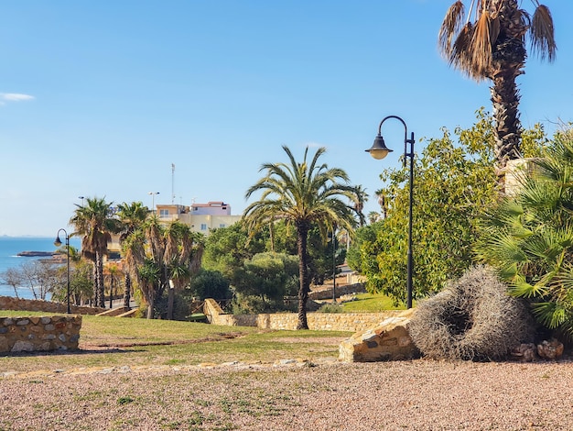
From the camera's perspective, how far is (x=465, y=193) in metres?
18.7

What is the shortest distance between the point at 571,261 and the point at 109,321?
61.3ft

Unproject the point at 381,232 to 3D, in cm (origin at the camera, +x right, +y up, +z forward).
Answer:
(349, -62, 2173)

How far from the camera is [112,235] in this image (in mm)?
42188

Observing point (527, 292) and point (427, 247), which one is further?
point (427, 247)

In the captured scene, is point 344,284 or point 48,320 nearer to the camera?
point 48,320

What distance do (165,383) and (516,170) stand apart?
811 cm

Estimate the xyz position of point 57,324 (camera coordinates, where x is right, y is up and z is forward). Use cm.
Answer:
(-538, -255, 1386)

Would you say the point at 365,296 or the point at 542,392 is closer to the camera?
the point at 542,392

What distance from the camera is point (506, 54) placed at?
16.6 meters

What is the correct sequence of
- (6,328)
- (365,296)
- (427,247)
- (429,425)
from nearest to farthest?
(429,425), (6,328), (427,247), (365,296)

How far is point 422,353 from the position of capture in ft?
33.7

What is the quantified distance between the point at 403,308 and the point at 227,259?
49.8ft

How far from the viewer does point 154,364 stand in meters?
11.2

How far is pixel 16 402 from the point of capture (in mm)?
7172

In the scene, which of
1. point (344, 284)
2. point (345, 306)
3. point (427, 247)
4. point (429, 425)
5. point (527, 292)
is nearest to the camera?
point (429, 425)

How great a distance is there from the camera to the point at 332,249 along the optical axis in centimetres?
5306

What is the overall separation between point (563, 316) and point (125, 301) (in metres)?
35.3

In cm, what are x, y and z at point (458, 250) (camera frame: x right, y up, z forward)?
(531, -109, 1827)

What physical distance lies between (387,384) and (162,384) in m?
3.11

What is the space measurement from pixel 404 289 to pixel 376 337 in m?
11.2

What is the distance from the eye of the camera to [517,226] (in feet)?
34.5

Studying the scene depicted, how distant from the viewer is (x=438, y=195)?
61.8 feet
